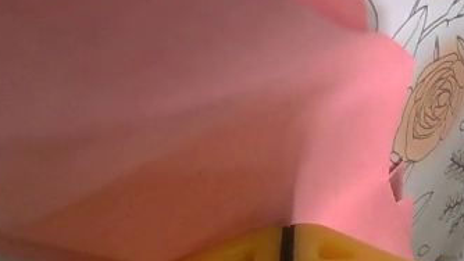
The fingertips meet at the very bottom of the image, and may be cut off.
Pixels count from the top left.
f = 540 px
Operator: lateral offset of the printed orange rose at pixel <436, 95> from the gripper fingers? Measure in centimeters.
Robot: 3.4 centimeters right
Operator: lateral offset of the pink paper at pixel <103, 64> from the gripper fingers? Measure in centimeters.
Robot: 2.0 centimeters left
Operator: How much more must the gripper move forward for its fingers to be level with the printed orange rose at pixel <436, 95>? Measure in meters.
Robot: ~0.034 meters
